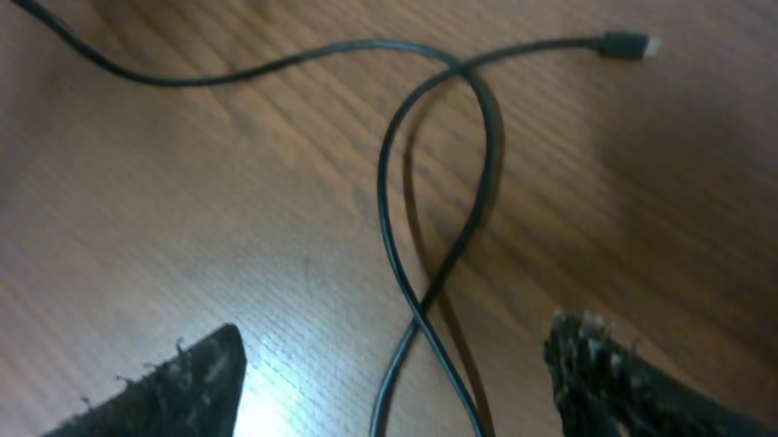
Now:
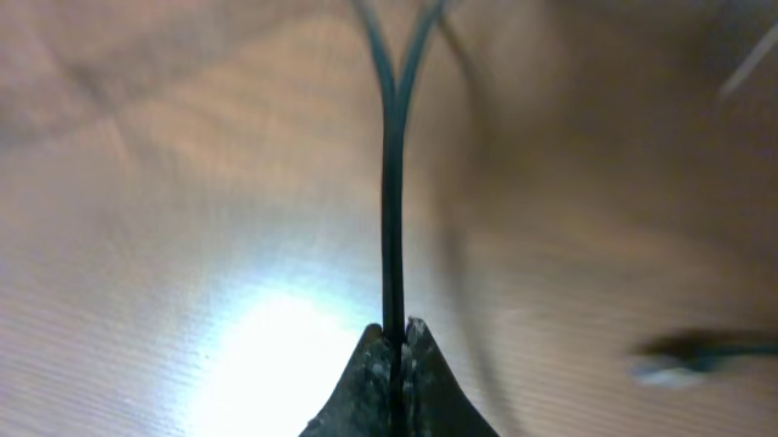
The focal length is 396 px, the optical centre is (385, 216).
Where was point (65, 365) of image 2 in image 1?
hidden
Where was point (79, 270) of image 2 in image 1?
[266, 293]
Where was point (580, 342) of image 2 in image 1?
out of view
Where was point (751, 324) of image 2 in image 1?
out of view
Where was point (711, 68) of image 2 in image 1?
out of view
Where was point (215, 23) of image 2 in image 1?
[467, 137]
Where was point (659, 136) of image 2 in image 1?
out of view
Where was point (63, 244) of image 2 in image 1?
[262, 265]
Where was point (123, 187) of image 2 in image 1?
[335, 238]
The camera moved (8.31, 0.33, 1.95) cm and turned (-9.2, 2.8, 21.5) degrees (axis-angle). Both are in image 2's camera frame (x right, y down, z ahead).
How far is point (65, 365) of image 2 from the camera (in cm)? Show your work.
In image 1: hidden, so can't triangulate
Depth ~ 17.9 cm
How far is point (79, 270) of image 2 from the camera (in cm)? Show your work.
In image 1: (266, 293)
Lens distortion: small
Without the rotation = (266, 293) rotated by (9.2, -2.8, -21.5) degrees = (273, 272)
Parallax in x = 273 - 79 = 194 px
Pixels from centre = 273 - 385 = -112 px
Depth = (focal length * move right - pixels from centre * move ahead) / parallax = (396 * 8.31 - (-112) * 1.95) / 194 = (3290.76 - (-218.4)) / 194 = 3509.16 / 194 = 18.1 cm
